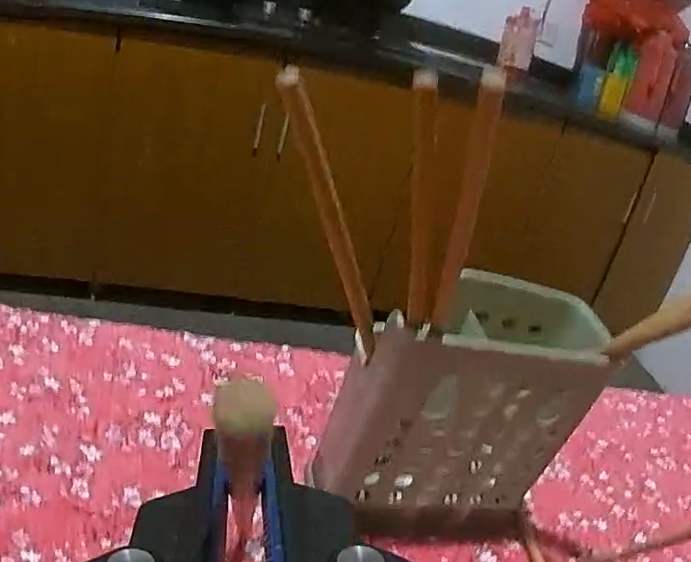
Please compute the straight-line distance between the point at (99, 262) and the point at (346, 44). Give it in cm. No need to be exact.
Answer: 82 cm
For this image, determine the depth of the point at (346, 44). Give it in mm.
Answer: Roughly 1329 mm.
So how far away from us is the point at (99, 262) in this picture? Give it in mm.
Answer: I'd say 1413 mm.
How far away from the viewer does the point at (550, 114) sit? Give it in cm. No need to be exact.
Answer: The point at (550, 114) sits about 152 cm away.
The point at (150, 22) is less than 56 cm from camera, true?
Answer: Nope
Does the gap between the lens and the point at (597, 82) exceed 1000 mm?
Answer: Yep
